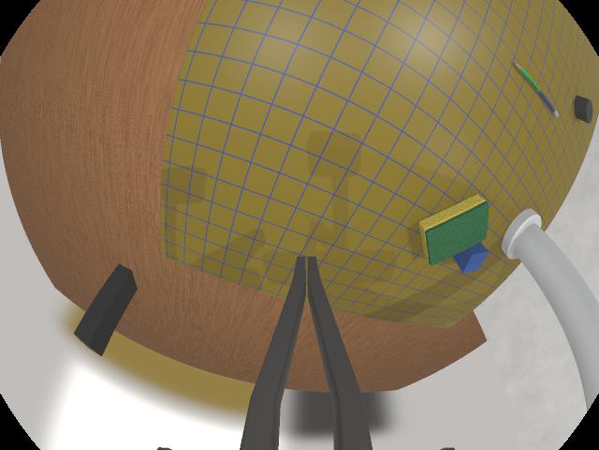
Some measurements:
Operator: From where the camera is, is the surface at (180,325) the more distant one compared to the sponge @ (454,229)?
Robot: Yes
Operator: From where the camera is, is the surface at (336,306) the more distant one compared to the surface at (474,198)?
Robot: Yes
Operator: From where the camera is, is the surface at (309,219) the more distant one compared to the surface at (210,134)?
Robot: Yes
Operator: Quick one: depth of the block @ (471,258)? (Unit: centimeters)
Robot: 20.5 cm
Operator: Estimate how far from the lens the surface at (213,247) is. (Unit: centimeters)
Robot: 24.7 cm
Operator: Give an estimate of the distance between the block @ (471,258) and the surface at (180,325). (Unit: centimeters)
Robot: 271.6 cm
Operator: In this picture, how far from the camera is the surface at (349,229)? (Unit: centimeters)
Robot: 22.5 cm
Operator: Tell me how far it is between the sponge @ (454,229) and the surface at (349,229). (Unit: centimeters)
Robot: 12.1 cm
